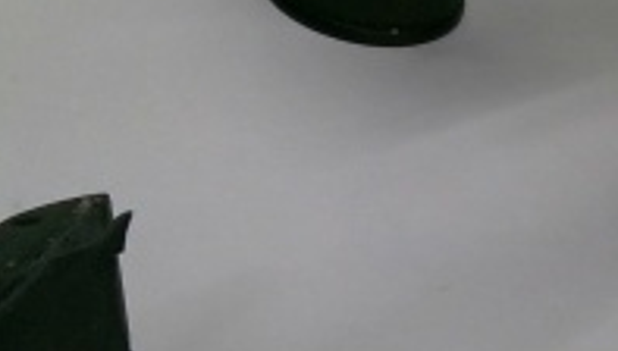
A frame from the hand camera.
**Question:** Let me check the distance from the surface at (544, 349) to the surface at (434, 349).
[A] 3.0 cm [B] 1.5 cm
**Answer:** [A] 3.0 cm

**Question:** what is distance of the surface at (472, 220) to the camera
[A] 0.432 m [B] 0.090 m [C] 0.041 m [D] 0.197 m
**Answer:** [D] 0.197 m

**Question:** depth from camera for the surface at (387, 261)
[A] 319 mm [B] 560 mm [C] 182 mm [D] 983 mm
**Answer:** [C] 182 mm

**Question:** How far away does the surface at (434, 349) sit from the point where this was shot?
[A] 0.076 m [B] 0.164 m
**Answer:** [B] 0.164 m

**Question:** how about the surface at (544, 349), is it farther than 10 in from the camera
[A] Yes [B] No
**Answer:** [B] No

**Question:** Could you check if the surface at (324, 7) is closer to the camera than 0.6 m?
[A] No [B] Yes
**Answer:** [B] Yes

